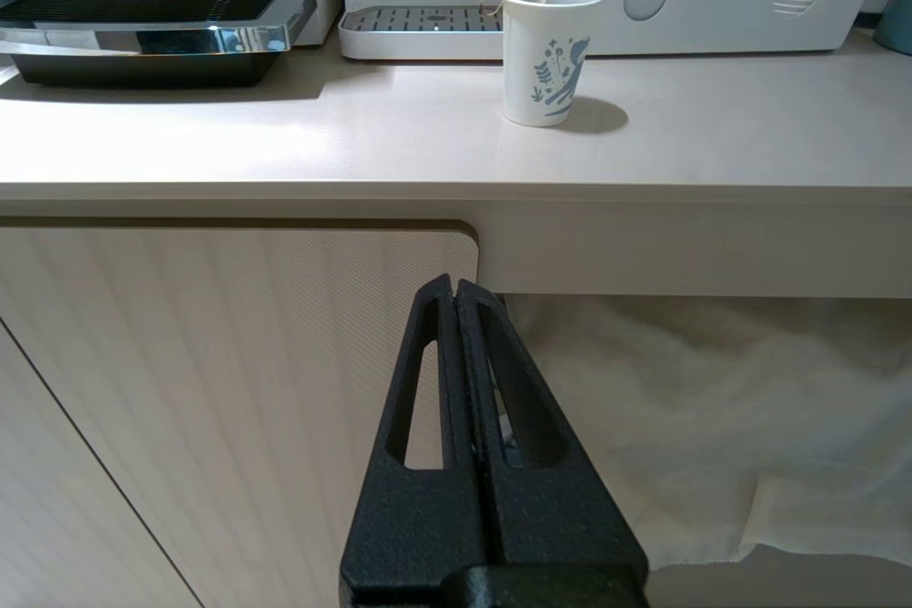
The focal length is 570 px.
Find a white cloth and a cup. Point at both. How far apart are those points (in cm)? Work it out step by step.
White cloth: pixel (763, 411), depth ≈ 69.7 cm
Cup: pixel (546, 38), depth ≈ 39.8 cm
Gap in the image plane ≈ 46.4 cm
Depth gap = 69.7 − 39.8 = 29.9 cm
Straight-line distance = √(gap in the image plane² + depth gap²) = √(46.4² + 29.9²) = 55.2 cm
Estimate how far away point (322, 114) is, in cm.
47.6
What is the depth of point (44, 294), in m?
0.470
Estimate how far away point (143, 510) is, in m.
0.723
